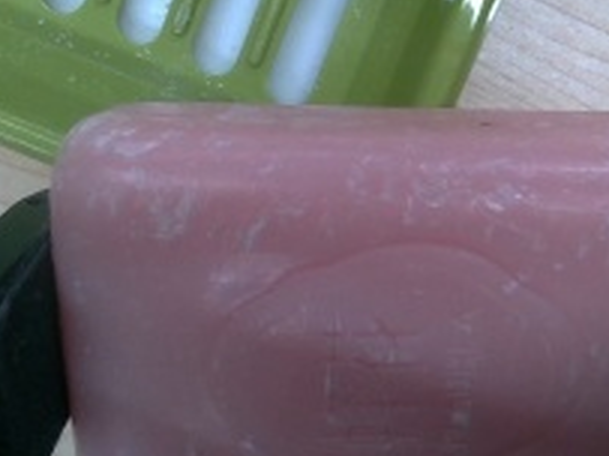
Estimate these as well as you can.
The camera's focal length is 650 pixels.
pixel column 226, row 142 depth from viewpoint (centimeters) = 6.4
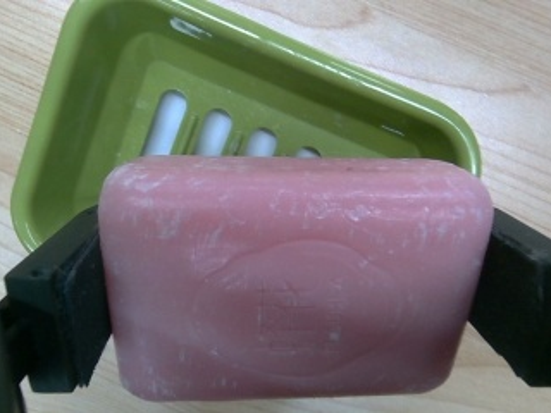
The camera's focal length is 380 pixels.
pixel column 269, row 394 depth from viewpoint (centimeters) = 7.4
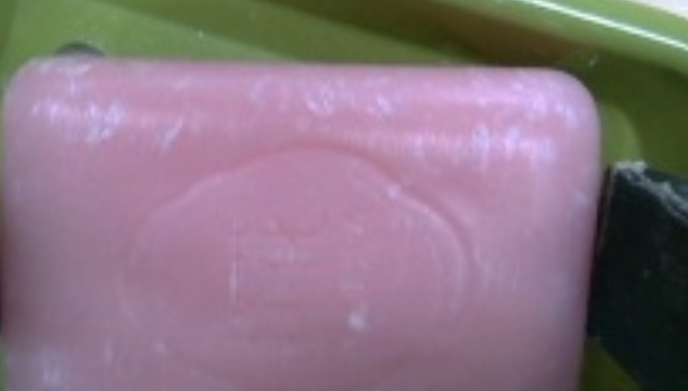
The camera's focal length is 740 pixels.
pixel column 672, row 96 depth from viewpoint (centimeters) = 10.3
